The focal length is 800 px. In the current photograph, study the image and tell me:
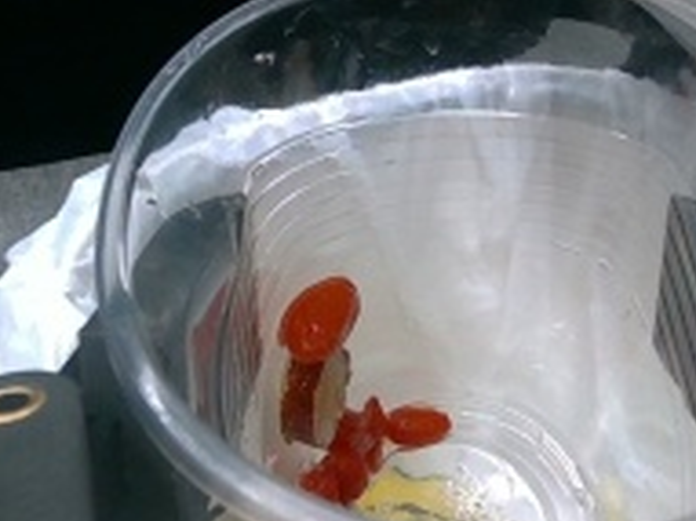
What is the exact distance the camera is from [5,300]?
0.182m

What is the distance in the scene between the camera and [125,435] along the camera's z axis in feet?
0.250

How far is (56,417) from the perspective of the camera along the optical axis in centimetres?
6.8

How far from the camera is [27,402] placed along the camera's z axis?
70mm

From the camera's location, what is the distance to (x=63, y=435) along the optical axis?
66mm

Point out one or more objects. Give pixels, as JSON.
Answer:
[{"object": "clear plastic cup", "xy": [493, 293]}]

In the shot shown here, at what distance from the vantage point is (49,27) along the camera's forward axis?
106.1 cm

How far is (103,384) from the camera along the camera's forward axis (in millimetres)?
78
